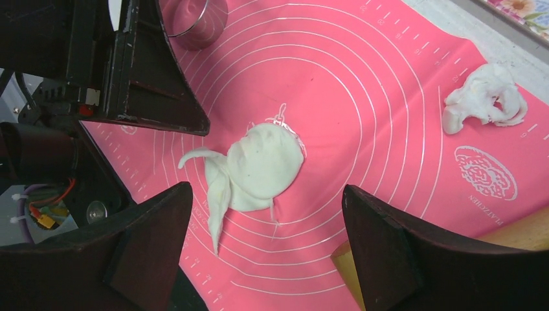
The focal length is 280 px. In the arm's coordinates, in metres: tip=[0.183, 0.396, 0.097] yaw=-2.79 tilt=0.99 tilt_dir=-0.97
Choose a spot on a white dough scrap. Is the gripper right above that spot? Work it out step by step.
White dough scrap: at (250, 175)
Going straight down, the gripper lands at: (306, 184)
Gap right in the image ≈ -0.047 m
Gap up in the image ≈ 0.008 m
Image right, in the arm's axes = (cos(yaw), sin(yaw)) = (cos(-2.79), sin(-2.79)) = (-0.939, -0.344)
Image up, in the arm's axes = (-sin(yaw), cos(yaw)) = (0.344, -0.939)
Move = gap right × image right + gap up × image up = -0.047 × (-0.939, -0.344) + 0.008 × (0.344, -0.939) = (0.047, 0.009) m
Target = tip + move = (0.183, 0.396) + (0.047, 0.009) = (0.230, 0.405) m
Length of the move = √(0.047² + 0.009²) = 0.048 m
Lined up (within 0.02 m)? 0.048 ≥ 0.02, so no
